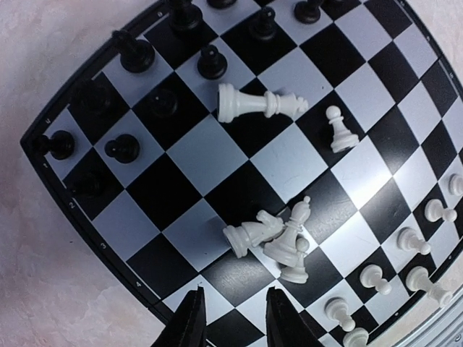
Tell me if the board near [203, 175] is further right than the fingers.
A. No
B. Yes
A. No
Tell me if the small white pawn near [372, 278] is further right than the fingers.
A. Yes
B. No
A. Yes
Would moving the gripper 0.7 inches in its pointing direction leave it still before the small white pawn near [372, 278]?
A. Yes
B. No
A. Yes
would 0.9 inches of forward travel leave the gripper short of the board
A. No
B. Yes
B. Yes
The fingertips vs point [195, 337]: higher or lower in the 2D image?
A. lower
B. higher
B. higher
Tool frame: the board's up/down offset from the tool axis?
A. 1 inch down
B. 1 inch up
B. 1 inch up
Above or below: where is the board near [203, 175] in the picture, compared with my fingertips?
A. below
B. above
B. above
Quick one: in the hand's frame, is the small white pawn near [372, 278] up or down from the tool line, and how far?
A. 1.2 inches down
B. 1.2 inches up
A. 1.2 inches down
